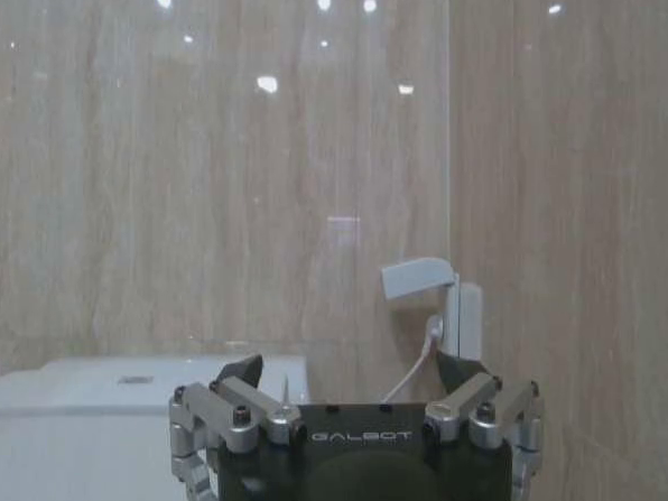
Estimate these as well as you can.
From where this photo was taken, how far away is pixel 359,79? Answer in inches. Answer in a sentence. Pixel 359,79 sits about 26.6 in away.
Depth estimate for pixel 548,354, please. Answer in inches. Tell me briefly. Looks like 15.5 in.
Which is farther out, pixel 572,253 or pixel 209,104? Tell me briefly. pixel 209,104
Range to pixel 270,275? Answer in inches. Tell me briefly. Roughly 25.0 in.
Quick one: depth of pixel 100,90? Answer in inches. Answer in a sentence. Its depth is about 26.5 in.
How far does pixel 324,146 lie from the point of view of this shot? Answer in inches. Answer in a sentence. Pixel 324,146 sits about 26.1 in away.
